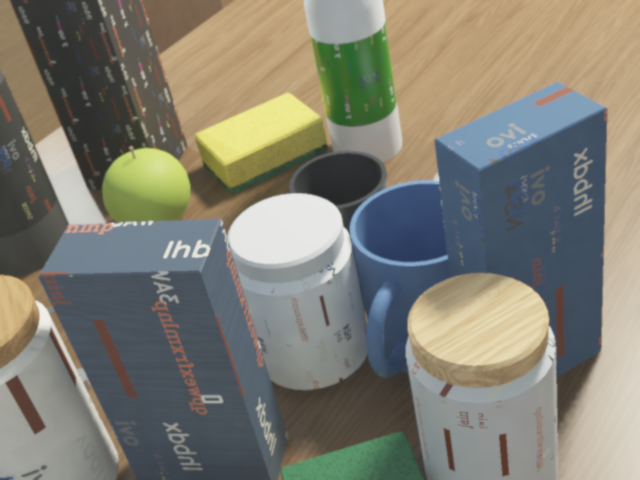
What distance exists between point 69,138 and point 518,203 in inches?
17.81

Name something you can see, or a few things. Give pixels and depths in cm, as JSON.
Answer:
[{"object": "sponge", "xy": [261, 143], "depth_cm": 76.1}]

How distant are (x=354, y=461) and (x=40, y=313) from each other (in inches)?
7.33

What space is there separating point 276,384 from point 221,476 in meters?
0.085

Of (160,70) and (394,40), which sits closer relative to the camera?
(160,70)

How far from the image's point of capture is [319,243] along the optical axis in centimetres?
52.5

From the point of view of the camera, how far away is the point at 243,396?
1.563 ft

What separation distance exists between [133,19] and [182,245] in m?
0.360

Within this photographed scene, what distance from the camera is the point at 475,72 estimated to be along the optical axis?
0.856 m

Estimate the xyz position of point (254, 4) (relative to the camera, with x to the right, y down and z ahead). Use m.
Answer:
(-0.076, -0.274, 1.064)

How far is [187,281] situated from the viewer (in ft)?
1.402

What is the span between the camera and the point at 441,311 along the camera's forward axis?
0.442 meters

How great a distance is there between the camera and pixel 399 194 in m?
0.583

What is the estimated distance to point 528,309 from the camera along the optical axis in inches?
17.04

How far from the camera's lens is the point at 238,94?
903 mm

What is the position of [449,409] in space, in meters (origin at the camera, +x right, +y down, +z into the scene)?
(0.061, 0.080, 0.430)

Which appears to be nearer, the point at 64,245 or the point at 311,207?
the point at 64,245

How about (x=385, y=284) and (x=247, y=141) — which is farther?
(x=247, y=141)
